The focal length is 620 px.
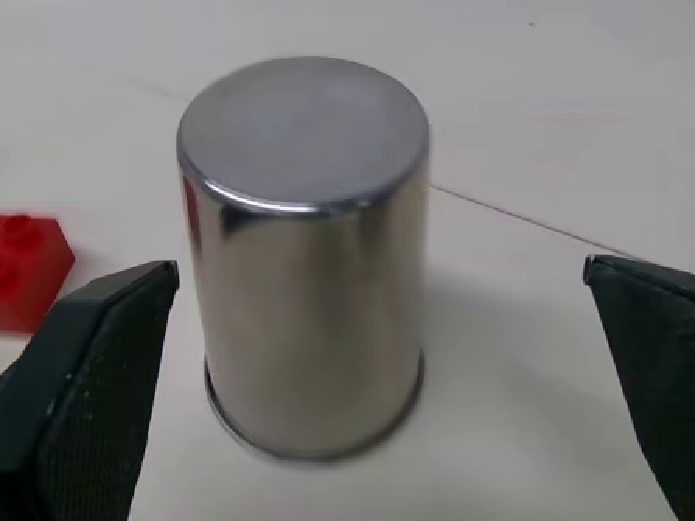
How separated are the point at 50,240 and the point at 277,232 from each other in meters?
0.101

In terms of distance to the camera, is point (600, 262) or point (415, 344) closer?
point (600, 262)

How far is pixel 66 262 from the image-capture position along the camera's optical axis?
0.188m

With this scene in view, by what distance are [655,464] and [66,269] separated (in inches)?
6.60

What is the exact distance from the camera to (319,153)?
0.382 feet

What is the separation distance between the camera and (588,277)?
0.105 metres

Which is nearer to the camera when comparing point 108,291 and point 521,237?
point 108,291

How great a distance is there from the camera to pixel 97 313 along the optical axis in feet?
0.240

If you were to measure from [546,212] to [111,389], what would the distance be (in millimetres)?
164

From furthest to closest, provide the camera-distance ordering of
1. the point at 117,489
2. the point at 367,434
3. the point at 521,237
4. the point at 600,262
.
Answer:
the point at 521,237
the point at 367,434
the point at 600,262
the point at 117,489

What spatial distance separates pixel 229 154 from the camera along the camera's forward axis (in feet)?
0.378

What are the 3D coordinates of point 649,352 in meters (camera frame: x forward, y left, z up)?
(0.086, -0.041, -0.012)

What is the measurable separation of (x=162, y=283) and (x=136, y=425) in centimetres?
2.2

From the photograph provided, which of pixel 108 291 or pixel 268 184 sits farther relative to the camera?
pixel 268 184

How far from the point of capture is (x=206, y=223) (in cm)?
11.7

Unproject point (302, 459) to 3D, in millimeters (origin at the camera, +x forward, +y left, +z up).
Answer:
(147, 11, -47)

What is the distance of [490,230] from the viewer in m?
0.195

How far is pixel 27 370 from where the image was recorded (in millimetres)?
64

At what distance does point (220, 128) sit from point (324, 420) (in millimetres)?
67

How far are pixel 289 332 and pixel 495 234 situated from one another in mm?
94

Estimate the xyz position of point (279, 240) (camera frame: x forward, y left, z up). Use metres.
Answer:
(0.111, 0.012, 0.004)

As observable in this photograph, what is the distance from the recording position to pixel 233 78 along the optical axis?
131mm

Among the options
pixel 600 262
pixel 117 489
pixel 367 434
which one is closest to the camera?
pixel 117 489
